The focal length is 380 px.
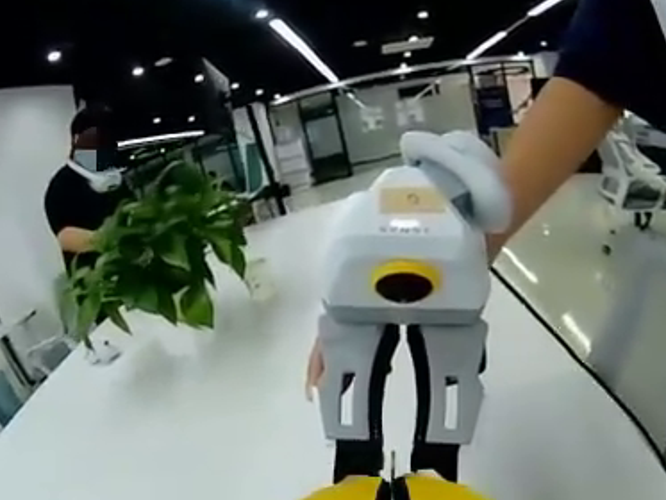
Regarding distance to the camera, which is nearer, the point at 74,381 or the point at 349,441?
the point at 349,441

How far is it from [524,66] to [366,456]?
6.833 m

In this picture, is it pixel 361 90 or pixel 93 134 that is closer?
pixel 93 134

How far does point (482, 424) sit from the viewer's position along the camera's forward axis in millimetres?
329

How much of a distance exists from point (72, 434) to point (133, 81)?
13.749 feet

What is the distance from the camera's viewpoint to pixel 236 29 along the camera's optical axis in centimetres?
357.1

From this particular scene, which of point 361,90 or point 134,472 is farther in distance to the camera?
point 361,90

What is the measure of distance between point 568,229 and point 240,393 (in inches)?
124.44

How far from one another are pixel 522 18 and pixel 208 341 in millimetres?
5737

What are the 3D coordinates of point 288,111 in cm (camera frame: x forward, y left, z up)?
(606.8, 79.6, 234.6)

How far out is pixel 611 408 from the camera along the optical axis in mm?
277

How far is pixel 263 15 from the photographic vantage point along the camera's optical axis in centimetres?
334.3

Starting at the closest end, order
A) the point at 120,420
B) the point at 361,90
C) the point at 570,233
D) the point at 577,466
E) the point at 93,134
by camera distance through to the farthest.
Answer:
the point at 577,466 → the point at 120,420 → the point at 93,134 → the point at 570,233 → the point at 361,90

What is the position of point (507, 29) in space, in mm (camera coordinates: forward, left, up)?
(4586, -2448, 3489)

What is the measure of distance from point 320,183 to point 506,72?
144.46 inches

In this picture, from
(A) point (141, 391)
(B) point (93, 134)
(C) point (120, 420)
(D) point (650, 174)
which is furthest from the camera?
(D) point (650, 174)

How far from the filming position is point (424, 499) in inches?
3.31

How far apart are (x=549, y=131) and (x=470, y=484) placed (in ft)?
1.029

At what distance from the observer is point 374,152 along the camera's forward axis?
6.030 meters

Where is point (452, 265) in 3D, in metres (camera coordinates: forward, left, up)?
(0.143, -0.047, -0.005)

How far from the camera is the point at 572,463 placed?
0.242 meters

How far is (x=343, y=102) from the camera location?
5.907m

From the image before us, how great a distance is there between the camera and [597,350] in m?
0.350
